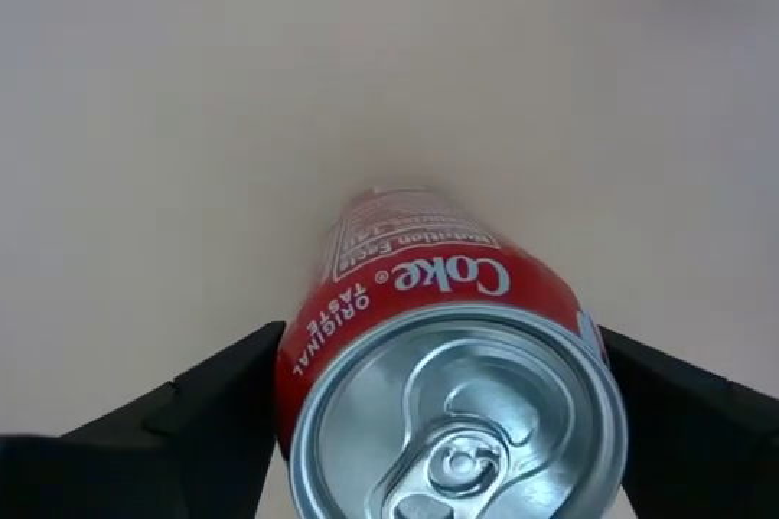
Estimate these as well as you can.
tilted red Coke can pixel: <452, 418>
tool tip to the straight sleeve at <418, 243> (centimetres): Not in this picture
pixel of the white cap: Not in view
